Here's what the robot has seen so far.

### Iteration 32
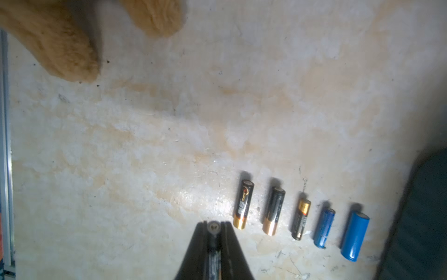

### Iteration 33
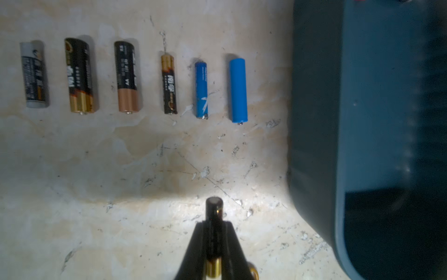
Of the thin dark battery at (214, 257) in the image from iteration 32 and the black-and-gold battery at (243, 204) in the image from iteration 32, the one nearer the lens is the thin dark battery.
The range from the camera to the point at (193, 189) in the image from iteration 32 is 7.1 inches.
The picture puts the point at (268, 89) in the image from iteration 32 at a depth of 6.2 inches.
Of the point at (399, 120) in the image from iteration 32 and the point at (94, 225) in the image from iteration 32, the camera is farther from the point at (94, 225) in the image from iteration 32.
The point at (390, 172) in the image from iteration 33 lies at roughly 6.5 inches from the camera.
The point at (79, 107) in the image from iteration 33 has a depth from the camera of 4.5 inches.
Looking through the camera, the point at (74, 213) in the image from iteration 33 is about 5.2 inches away.
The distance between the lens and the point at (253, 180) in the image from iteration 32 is 6.8 inches.
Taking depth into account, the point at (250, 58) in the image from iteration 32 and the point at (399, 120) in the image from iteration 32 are 6.2 inches apart.
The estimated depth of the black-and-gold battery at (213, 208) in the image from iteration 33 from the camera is 3.5 inches.
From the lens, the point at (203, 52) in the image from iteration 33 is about 5.3 inches away.
